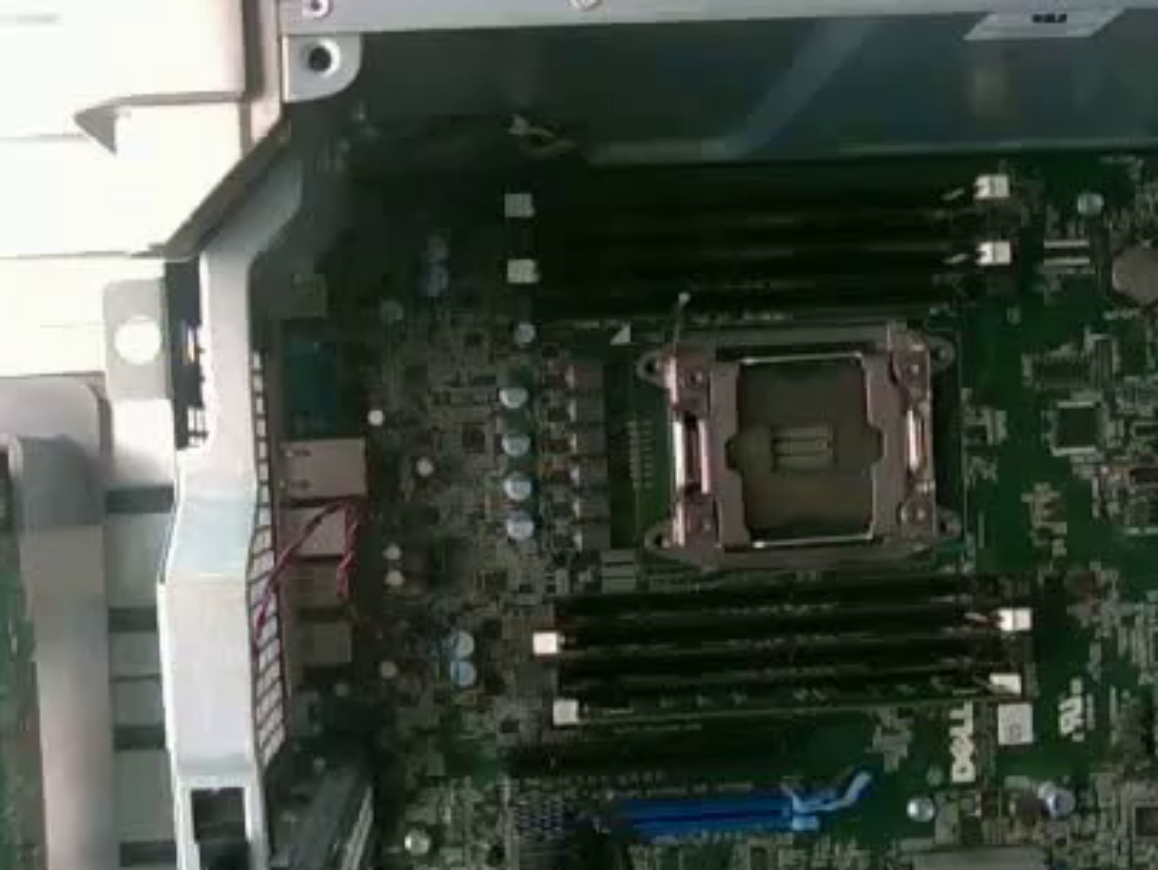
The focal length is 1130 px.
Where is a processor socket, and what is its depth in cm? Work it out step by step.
Pixel: (800, 429)
Endpoints: (671, 452), (930, 443)
Size in the image = √((930 - 671)² + (452 - 443)²) = 259 px
Actual size ≈ 8.4 cm
Depth = focal length × actual size / size in the image = 1130 × 8.4 / 259 = 36.6 cm
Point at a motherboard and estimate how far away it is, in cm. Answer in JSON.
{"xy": [751, 523], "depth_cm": 35.9}
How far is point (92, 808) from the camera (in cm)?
37.5
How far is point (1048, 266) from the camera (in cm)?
36.4
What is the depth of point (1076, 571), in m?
0.366
